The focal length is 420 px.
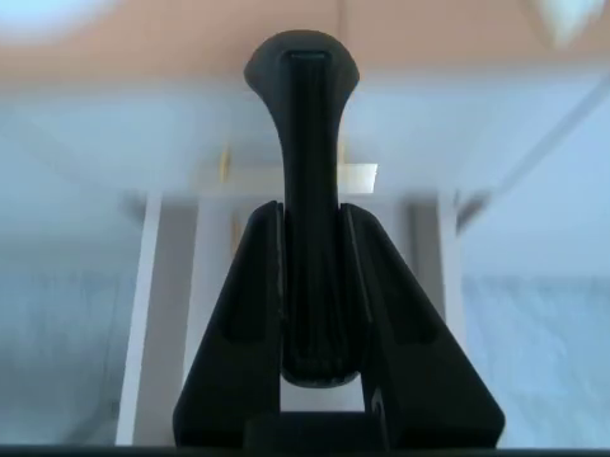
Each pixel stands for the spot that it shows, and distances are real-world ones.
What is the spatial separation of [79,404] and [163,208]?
0.674 meters

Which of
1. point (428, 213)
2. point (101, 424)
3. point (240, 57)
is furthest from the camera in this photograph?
point (101, 424)

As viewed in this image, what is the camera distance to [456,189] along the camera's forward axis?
0.454 m

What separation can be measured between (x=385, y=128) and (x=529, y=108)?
0.103m

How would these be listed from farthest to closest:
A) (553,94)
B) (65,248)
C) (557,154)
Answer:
(65,248)
(557,154)
(553,94)

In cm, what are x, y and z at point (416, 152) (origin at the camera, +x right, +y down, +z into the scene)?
(9.7, -6.6, 37.0)

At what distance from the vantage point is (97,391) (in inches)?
35.85

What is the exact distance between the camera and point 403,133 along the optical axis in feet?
1.107

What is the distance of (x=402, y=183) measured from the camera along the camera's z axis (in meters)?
0.432

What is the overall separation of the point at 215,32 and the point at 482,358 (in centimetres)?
86.7

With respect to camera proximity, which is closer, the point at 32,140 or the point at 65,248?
the point at 32,140

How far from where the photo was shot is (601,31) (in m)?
0.230

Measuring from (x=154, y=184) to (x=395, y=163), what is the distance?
237 mm

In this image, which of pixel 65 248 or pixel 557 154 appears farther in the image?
pixel 65 248

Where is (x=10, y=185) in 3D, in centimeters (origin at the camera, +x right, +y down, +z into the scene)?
(-30.4, -4.4, 41.2)

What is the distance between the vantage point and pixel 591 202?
50.4 cm

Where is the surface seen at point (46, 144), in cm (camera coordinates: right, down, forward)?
(-21.1, -6.9, 32.7)

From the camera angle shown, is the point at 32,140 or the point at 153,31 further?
the point at 32,140

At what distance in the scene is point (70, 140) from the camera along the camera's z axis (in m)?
0.323

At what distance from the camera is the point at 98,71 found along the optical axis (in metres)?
0.231

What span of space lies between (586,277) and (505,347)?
231 millimetres

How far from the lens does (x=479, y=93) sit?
0.291m

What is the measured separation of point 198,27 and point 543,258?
0.763m
